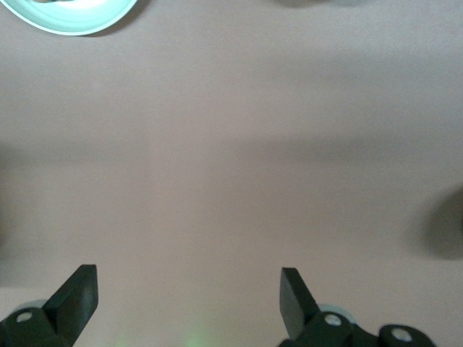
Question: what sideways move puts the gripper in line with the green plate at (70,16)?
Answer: 15.3 centimeters left

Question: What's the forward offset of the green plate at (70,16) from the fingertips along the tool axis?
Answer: about 21.8 centimeters

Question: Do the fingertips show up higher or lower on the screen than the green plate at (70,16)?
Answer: lower

